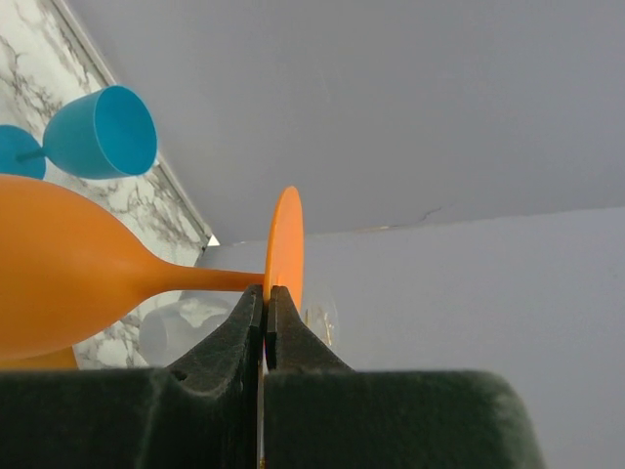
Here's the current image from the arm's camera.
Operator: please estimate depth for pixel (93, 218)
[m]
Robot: 0.160
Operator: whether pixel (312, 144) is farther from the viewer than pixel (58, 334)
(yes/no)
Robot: Yes.
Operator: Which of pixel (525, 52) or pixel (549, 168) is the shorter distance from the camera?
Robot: pixel (525, 52)
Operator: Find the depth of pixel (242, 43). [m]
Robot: 0.544
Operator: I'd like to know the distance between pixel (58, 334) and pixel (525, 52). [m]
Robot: 0.544
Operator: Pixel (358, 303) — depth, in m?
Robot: 0.653
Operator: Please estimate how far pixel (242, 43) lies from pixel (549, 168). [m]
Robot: 0.447
